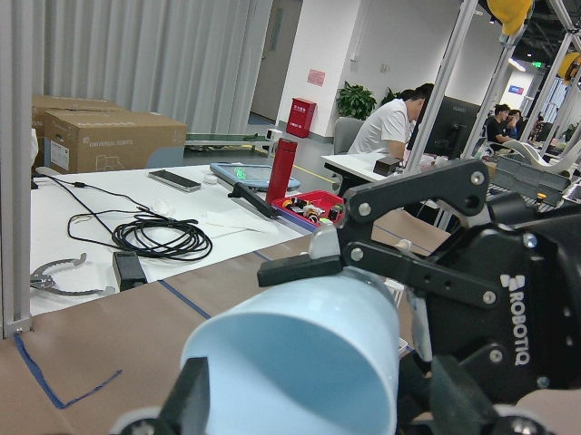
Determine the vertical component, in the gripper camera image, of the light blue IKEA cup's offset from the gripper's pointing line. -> A correction of 0.007 m up.
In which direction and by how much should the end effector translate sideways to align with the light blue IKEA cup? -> 0.008 m to the left, roughly.
